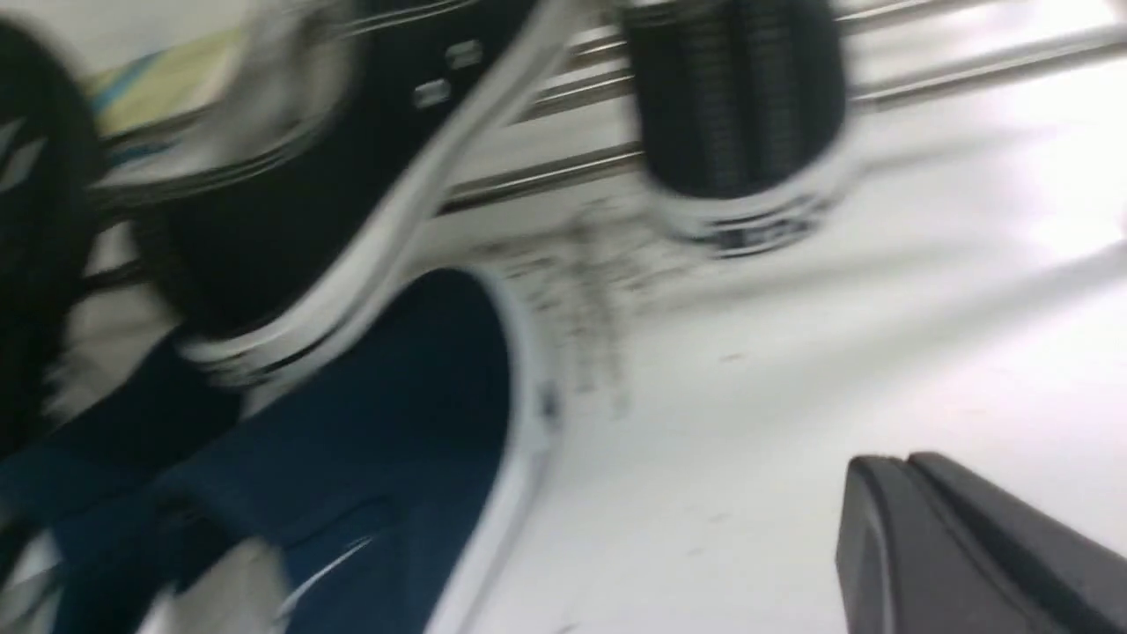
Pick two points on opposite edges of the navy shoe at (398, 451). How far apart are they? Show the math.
True size ≈ 12.0 cm
Opposite edges: (202, 451), (548, 451)
Size in the image = 548 - 202 = 346 px
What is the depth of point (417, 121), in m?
0.302
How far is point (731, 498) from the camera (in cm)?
27.6
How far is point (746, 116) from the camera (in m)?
0.210
